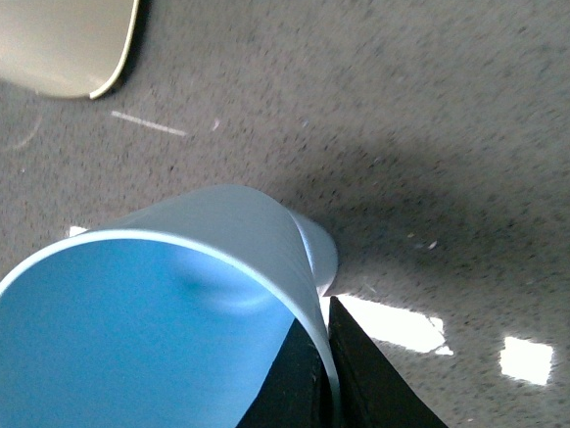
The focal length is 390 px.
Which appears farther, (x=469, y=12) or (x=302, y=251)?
(x=469, y=12)

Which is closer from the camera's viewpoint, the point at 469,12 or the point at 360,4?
the point at 469,12

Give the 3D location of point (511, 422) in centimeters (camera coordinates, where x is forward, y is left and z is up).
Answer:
(22.5, -13.1, -12.1)

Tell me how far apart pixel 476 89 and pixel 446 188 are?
0.062 metres

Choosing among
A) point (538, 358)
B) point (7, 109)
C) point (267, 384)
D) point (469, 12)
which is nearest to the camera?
point (267, 384)

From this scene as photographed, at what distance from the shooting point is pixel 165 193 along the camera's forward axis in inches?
12.77

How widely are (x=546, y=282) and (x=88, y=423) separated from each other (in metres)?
0.234

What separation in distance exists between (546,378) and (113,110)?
1.250 ft

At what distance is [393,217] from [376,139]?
0.175 ft

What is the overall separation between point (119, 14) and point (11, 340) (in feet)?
1.005

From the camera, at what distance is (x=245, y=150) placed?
0.298 meters

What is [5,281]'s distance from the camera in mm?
79

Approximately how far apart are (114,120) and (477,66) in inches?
11.59

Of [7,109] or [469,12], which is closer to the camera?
[469,12]

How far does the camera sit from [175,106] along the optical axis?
12.84 inches

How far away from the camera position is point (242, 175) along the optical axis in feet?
0.979

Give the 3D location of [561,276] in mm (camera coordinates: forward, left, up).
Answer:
(218, -155, -35)

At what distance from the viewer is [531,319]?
0.223 metres

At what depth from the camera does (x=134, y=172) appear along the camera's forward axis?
338 mm

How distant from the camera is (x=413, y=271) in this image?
0.814 feet

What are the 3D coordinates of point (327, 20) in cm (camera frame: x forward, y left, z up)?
(27.8, -3.0, 13.8)

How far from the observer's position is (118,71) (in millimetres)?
329

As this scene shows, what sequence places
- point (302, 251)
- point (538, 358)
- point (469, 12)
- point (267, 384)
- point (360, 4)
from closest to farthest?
point (267, 384) < point (302, 251) < point (538, 358) < point (469, 12) < point (360, 4)
